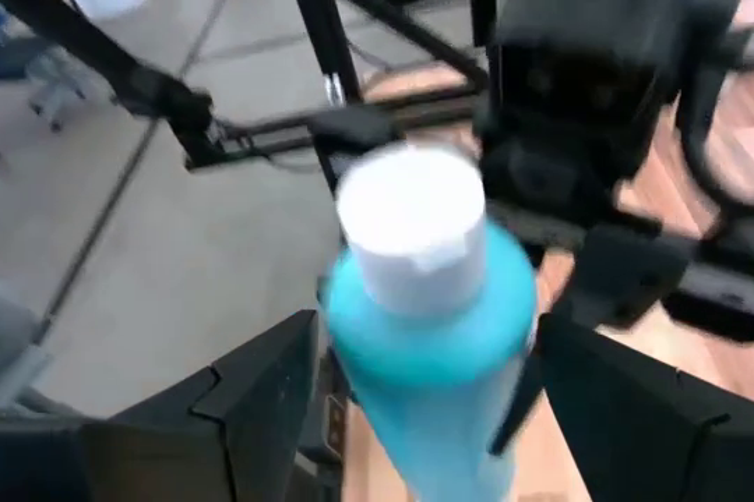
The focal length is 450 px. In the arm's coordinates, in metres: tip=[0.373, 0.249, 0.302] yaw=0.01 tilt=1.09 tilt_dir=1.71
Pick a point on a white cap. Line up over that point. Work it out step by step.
White cap: pixel (411, 193)
Going straight down, the gripper lands at: (429, 330)
Gap right in the image ≈ 0.003 m
Gap up in the image ≈ 0.006 m
Image right, in the arm's axes = (cos(yaw), sin(yaw)) = (cos(0.01), sin(0.01)) = (1.000, 0.010)
Image up, in the arm's axes = (-sin(yaw), cos(yaw)) = (-0.010, 1.000)
Move = gap right × image right + gap up × image up = 0.003 × (1.000, 0.010) + 0.006 × (-0.010, 1.000) = (0.003, 0.006) m
Target = tip + move = (0.373, 0.249) + (0.003, 0.006) = (0.376, 0.255) m
Length of the move = √(0.003² + 0.006²) = 0.007 m
Already lined up (within 0.02 m)? 0.007 < 0.02, so yes
